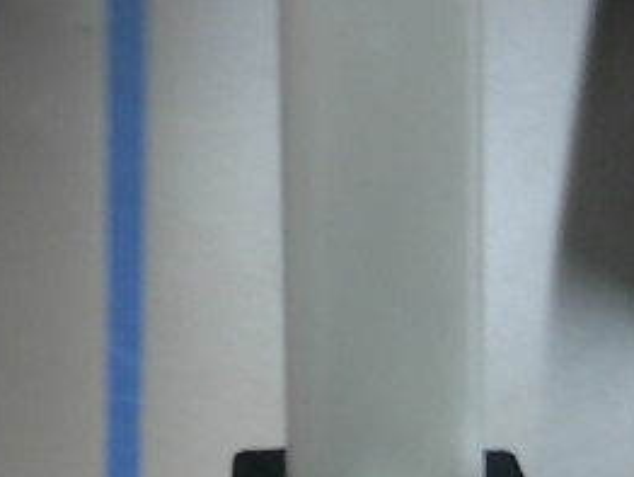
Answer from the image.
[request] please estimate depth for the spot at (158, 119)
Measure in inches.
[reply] Somewhere near 10.6 in.
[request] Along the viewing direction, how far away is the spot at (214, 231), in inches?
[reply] I'd estimate 11.3 in.
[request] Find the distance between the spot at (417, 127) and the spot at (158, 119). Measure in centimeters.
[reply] 15.0 cm or so.
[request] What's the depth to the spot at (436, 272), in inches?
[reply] It's roughly 5.1 in from the lens.
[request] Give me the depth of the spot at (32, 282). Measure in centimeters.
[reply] Its depth is about 26.4 cm.
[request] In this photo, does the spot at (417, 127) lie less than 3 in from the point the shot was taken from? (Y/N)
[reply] N
